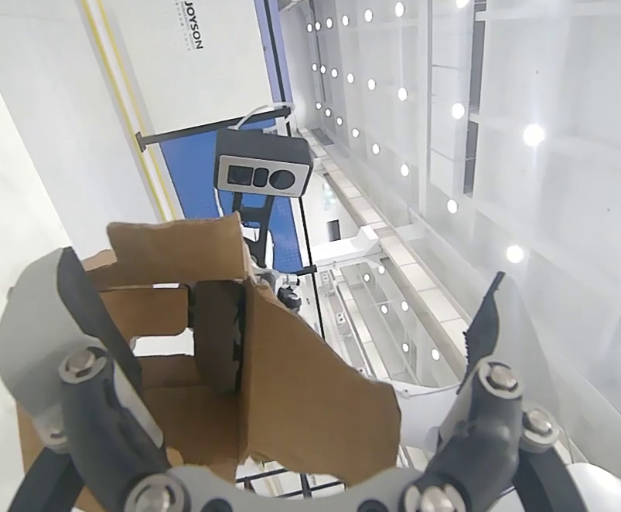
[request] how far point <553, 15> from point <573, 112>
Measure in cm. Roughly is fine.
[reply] That's roughly 108 cm.
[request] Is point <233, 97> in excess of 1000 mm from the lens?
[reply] Yep.
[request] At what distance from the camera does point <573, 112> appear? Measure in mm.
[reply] Roughly 4039 mm from the viewpoint.
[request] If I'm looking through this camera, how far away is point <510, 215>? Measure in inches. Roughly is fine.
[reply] Roughly 203 in.
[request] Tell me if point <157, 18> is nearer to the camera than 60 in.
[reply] Nope.
